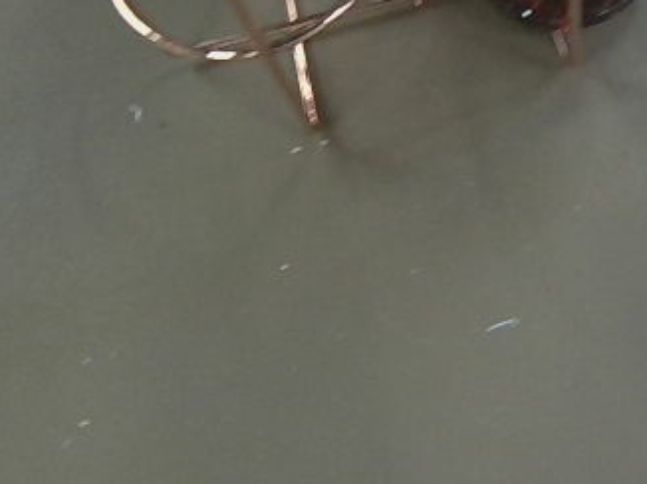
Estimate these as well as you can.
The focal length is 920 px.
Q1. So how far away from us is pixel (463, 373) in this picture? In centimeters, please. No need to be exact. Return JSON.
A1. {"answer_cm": 26}

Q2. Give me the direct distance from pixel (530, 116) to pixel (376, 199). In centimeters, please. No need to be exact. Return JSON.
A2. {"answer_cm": 6}

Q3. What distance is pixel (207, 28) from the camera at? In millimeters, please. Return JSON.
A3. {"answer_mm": 322}

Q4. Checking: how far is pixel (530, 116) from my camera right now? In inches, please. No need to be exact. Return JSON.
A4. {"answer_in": 11}

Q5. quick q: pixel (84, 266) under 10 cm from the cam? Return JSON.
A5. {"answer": false}

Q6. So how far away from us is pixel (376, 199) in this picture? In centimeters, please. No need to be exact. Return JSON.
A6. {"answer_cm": 29}

